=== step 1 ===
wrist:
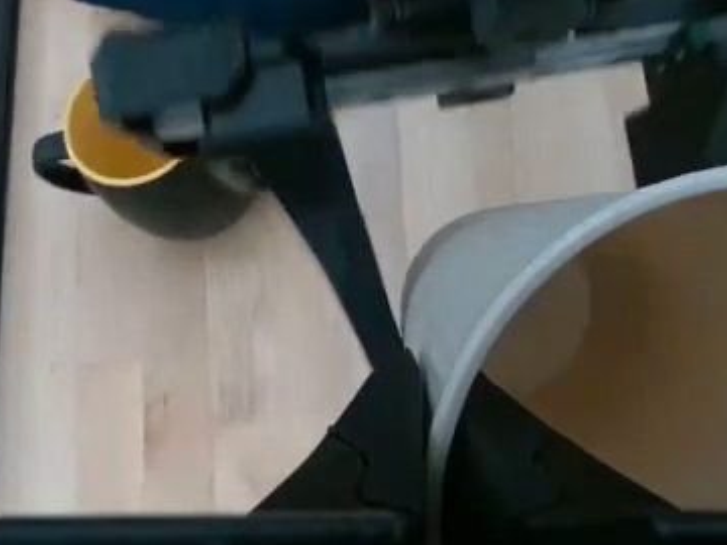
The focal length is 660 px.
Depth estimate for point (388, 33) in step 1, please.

15.4 cm

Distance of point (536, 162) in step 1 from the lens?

39.0 cm

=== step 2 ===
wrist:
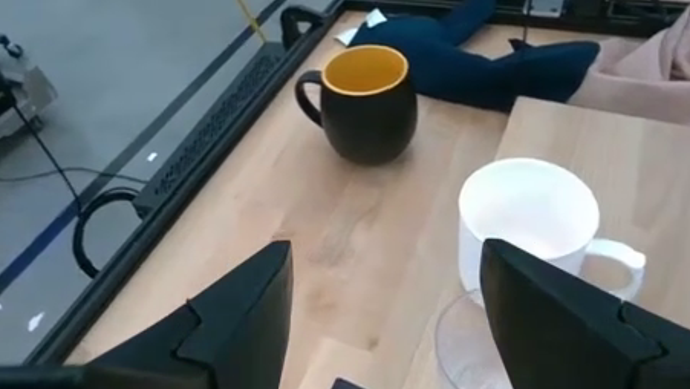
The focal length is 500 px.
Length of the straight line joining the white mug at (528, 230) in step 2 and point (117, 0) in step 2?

343.9 cm

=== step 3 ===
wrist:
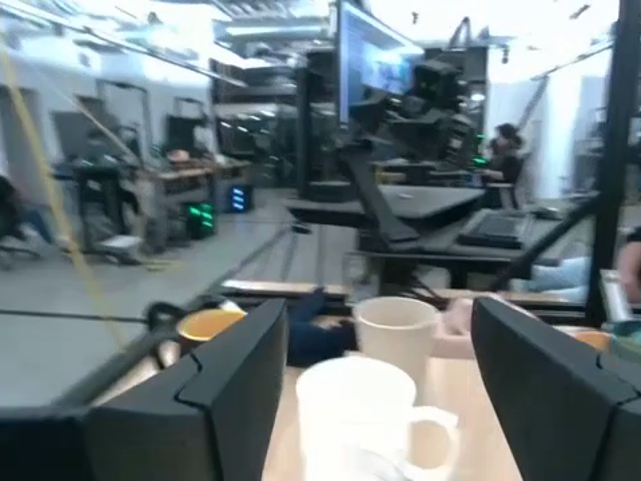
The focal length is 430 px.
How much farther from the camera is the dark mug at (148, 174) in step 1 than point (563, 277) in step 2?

26.9 cm

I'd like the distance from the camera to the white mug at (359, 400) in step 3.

32.8 cm

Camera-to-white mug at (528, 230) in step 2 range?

32.6 cm

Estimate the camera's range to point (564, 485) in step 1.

6.3 cm

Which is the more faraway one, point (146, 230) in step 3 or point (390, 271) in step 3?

point (146, 230) in step 3

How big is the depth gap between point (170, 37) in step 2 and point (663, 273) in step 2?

231.1 cm

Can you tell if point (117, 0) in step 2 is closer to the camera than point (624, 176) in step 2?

no

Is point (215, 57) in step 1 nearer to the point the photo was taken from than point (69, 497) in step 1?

yes

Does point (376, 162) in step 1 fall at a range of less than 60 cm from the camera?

yes

